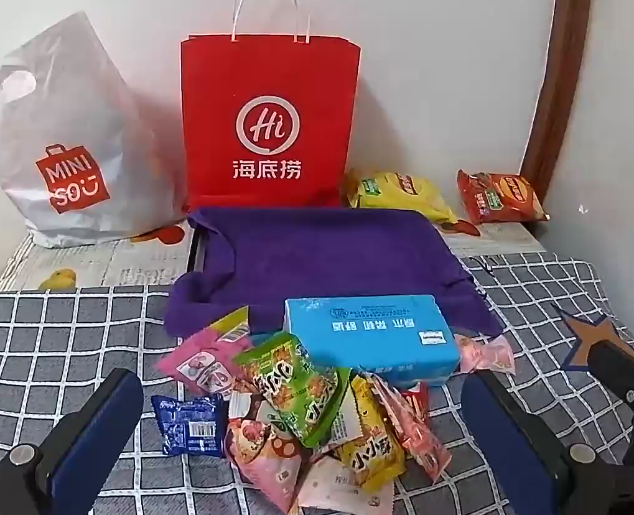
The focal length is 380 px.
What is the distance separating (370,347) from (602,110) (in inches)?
26.19

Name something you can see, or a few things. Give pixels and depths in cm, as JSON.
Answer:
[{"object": "yellow chip bag", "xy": [400, 195], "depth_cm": 61.4}, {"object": "blue box", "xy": [369, 338], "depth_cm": 33.3}, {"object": "white Miniso plastic bag", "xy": [74, 155], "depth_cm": 40.2}, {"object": "purple cloth", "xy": [329, 260], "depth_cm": 51.2}, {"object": "orange chip bag", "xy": [500, 196], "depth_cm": 67.1}, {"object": "red paper bag", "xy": [270, 120], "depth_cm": 48.5}]

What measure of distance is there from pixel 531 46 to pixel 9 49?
976 mm

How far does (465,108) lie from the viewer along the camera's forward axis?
668 millimetres

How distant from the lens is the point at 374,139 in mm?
671

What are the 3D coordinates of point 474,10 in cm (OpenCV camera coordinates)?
(29.2, -45.1, 55.2)

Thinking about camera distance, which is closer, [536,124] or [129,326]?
[129,326]

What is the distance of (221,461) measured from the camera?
276 millimetres

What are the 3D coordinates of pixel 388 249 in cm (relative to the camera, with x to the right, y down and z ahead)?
(10.2, -1.2, 54.3)

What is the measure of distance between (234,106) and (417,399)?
1.332ft

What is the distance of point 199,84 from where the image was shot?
43.6 cm

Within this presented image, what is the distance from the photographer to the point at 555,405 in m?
0.338

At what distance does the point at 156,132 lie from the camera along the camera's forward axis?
1.894ft

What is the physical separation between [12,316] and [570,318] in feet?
2.410

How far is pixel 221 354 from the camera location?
0.294 metres

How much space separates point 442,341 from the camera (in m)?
0.339

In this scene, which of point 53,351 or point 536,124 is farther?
point 536,124

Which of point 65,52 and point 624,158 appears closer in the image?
point 65,52
